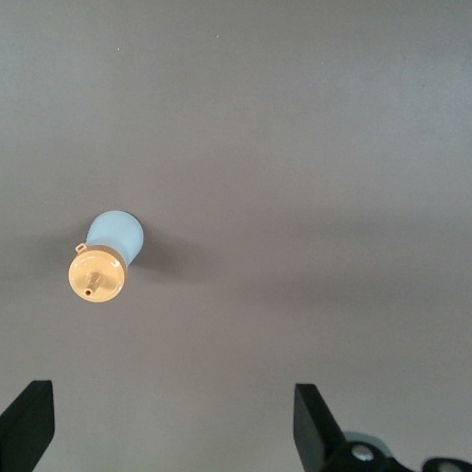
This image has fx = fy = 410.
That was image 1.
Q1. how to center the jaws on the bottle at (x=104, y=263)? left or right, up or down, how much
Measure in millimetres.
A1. left 81 millimetres; up 14 millimetres

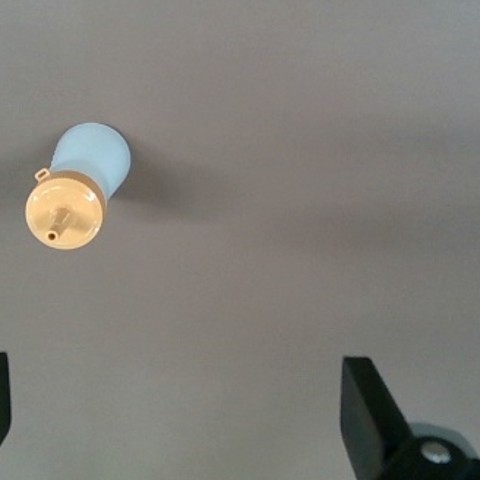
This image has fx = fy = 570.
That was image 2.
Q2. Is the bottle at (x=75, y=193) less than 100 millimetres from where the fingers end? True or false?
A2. false

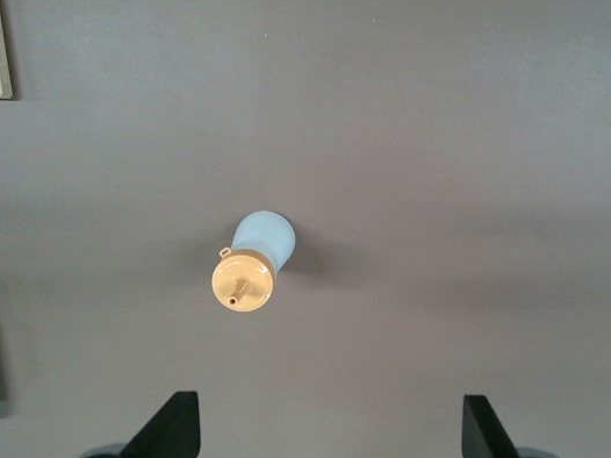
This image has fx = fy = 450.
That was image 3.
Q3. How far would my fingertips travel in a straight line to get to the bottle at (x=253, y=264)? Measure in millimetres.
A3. 242 millimetres

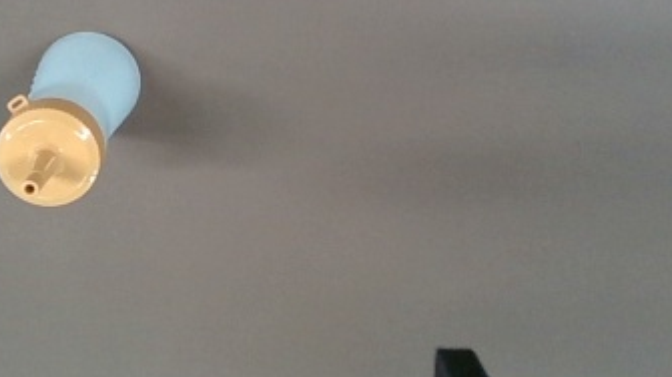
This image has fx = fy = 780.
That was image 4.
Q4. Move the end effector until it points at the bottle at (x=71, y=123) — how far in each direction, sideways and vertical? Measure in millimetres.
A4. left 83 millimetres; up 13 millimetres

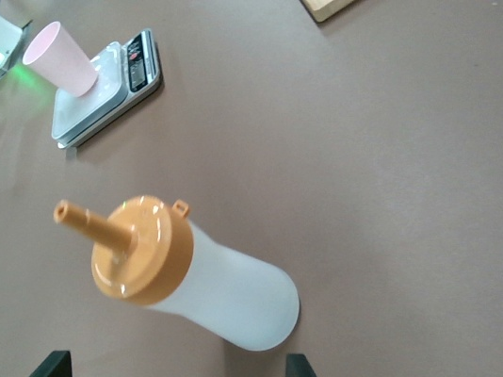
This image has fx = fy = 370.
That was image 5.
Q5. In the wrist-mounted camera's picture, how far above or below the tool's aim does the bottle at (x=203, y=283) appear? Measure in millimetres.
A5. up 28 millimetres

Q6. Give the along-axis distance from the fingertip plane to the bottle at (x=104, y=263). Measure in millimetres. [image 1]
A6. 227 millimetres

